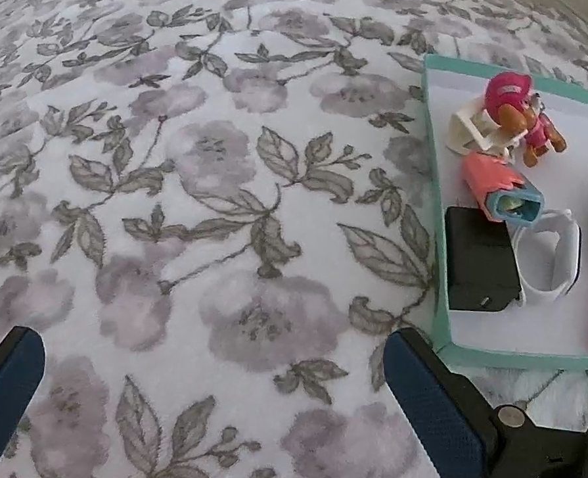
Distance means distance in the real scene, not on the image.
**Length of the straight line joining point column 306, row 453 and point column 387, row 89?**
I'd say 10.8 inches.

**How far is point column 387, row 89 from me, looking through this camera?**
12.4 inches or so.

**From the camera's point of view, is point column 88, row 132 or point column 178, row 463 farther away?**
Point column 88, row 132, by depth.

